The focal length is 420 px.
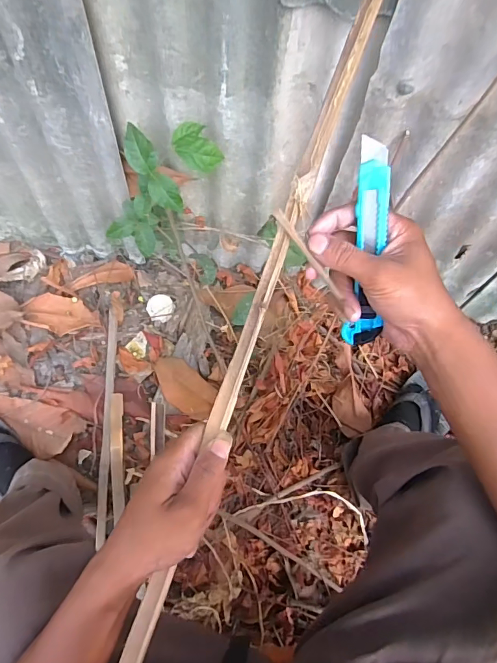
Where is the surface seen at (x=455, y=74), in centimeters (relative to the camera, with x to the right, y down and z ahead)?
(24.8, -30.2, 55.9)

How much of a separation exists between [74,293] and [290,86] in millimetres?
560

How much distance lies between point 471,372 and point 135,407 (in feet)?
2.03

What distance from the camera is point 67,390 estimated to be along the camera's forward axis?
2.652 feet

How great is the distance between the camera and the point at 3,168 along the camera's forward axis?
29.59 inches

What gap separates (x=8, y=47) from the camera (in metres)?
0.56

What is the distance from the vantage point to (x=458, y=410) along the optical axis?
332mm

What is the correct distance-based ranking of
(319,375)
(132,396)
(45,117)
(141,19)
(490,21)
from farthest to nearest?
(319,375)
(132,396)
(45,117)
(141,19)
(490,21)

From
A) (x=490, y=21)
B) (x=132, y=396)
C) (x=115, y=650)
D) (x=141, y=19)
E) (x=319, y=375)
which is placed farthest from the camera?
(x=319, y=375)

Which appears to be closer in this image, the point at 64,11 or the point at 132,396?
the point at 64,11

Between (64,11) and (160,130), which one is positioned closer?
(64,11)

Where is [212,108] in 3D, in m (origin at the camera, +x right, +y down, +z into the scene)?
(-0.055, -0.313, 0.647)

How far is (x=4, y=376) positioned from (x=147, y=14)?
65.2cm

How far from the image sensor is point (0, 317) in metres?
0.84

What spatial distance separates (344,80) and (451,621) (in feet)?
1.56

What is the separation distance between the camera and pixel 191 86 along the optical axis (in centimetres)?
62.6

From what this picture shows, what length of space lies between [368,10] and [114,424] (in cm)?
68.7

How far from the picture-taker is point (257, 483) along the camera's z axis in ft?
2.53

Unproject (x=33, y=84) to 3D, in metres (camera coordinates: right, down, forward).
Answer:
(-0.288, -0.320, 0.589)

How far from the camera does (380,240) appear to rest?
335 millimetres

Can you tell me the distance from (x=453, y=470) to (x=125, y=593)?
1.017 feet

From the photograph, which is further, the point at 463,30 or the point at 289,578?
the point at 289,578

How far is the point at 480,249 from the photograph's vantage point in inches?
31.69
